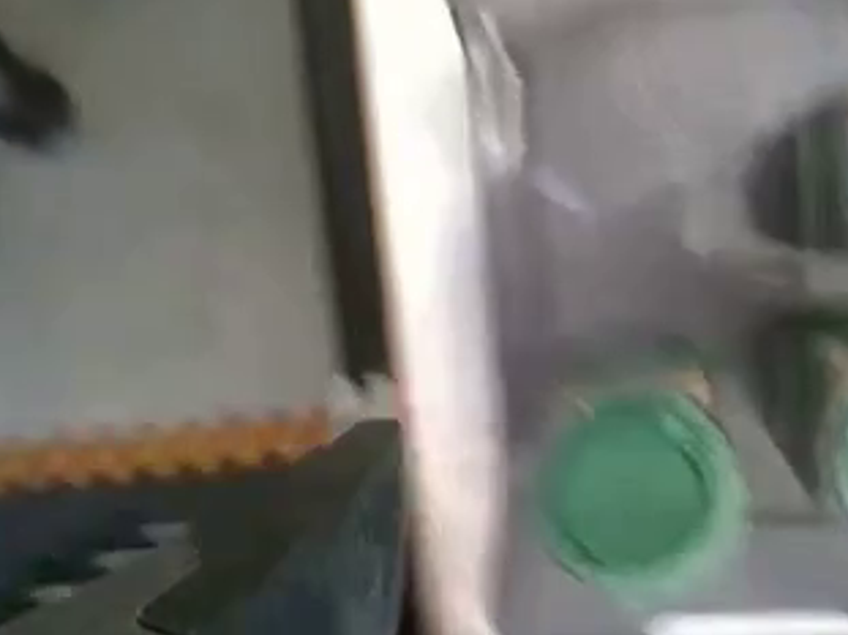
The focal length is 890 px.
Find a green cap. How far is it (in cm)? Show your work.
Pixel: (644, 489)
Edge pixels: (542, 509), (739, 479)
Apparent span = √((739 - 542)² + (509 - 479)²) = 199 px
True span ≈ 4.2 cm
Depth = focal length × true span / apparent span = 890 × 4.2 / 199 = 18.8 cm
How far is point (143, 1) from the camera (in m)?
1.183
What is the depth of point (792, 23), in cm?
28.0
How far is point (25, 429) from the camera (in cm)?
126.1
